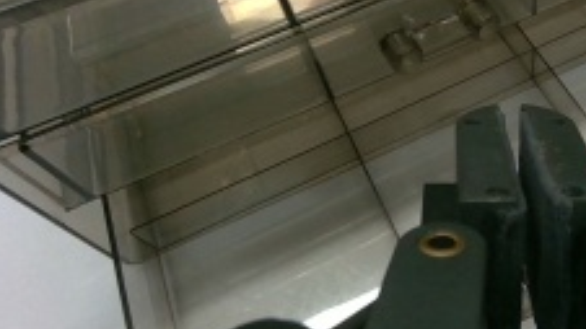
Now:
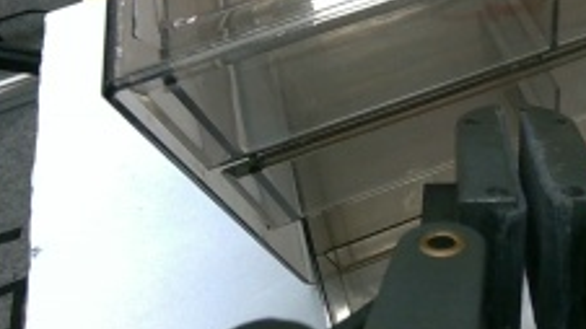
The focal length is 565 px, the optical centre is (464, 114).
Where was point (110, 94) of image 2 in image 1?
out of view
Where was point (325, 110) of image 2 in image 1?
[82, 87]
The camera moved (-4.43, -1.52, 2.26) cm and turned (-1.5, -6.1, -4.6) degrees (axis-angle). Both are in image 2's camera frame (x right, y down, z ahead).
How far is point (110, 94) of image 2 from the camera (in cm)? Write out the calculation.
In image 1: out of view, so can't triangulate
Depth by eye ≈ 8.8 cm
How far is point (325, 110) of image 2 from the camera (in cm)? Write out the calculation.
In image 1: (82, 87)
Lens distortion: small
Without the rotation = (82, 87) rotated by (1.5, 6.1, 4.6) degrees = (167, 48)
Disparity in x = 167 - 325 = -158 px
Pixels from centre = 167 - 464 = -297 px
Depth = (focal length · move right - pixels from centre · move ahead) / disparity = (565 · (-4.43) - (-297) · 2.26) / (-158) = (-2502.95 - (-671.22)) / (-158) = -1831.73 / (-158) = 11.6 cm
